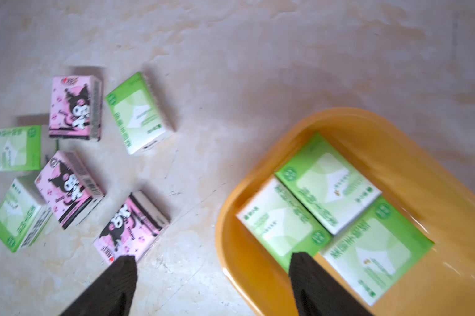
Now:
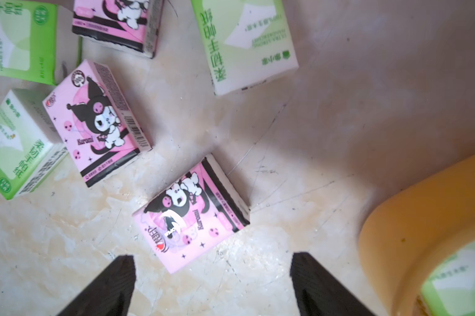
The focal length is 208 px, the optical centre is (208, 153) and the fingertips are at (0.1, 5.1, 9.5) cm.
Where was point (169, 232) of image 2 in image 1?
[115, 247]
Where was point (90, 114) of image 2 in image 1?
[61, 181]
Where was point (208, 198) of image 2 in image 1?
[134, 217]
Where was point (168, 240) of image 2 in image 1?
[115, 252]
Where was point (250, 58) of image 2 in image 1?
[141, 132]
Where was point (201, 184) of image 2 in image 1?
[129, 209]
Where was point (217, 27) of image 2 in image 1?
[123, 120]
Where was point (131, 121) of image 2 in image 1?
[88, 180]
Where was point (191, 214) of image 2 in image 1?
[126, 231]
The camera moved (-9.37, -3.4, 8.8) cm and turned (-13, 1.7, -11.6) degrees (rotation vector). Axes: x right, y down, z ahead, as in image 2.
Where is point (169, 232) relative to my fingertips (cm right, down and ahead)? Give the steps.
In image 1: (115, 247)
Lens distortion: small
With the camera's turn undone = (115, 247) rotated by (13, -1.7, 11.6) degrees = (102, 176)
Disparity in x = 102 − 169 = -67 px
Pixels from centre = 102 − 208 = -106 px
Depth = (focal length × move right − pixels from centre × move ahead) / disparity = (208 × (-9.37) − (-106) × 8.8) / (-67) = (-1948.96 − (-932.8)) / (-67) = -1016.16 / (-67) = 15.2 cm
Right of the camera ≈ -2.9 cm
Down from the camera ≈ 5.4 cm
Offset = (right, down, depth) − fingertips = (-2.9, 5.4, 15.2) − (0.1, 5.1, 9.5) = (-3.0, 0.3, 5.7) cm
Between the fingers? no
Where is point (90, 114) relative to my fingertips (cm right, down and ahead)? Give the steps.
In image 1: (61, 181)
Lens distortion: small
With the camera's turn undone = (61, 181) rotated by (13, -1.7, 11.6) degrees = (52, 102)
Disparity in x = 52 − 90 = -38 px
Pixels from centre = 52 − 208 = -156 px
Depth = (focal length × move right − pixels from centre × move ahead) / disparity = (208 × (-9.37) − (-156) × 8.8) / (-38) = (-1948.96 − (-1372.8)) / (-38) = -576.16 / (-38) = 15.2 cm
Right of the camera ≈ -8.6 cm
Down from the camera ≈ -2.7 cm
Offset = (right, down, depth) − fingertips = (-8.6, -2.7, 15.2) − (0.1, 5.1, 9.5) = (-8.7, -7.8, 5.7) cm
Between the fingers? no
